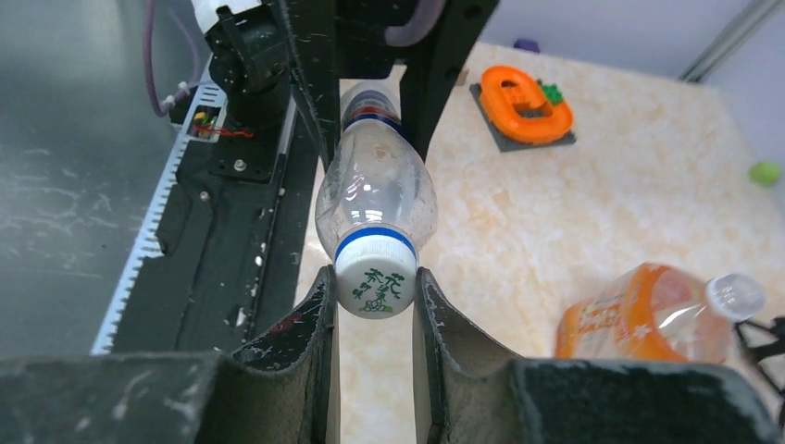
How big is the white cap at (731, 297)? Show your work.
Actual size ≈ 3.2 cm
Edge pixels: (717, 312), (751, 278)
Apparent size = √((751 - 717)² + (312 - 278)²) = 48 px
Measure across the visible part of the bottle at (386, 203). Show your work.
Actual size ≈ 5.5 cm
Edge pixels: (319, 187), (436, 215)
Apparent size = √((436 - 319)² + (215 - 187)²) = 120 px
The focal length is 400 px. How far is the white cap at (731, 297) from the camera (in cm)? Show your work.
Depth = focal length · actual size / apparent size = 400 · 3.2 / 48 = 26.7 cm
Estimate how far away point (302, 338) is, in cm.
8.5
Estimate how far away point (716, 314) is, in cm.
27.6
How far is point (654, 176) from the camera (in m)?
0.597
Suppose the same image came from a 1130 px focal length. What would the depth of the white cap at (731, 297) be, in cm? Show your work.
Depth = focal length · actual size / apparent size = 1130 · 3.2 / 48 = 75.3 cm
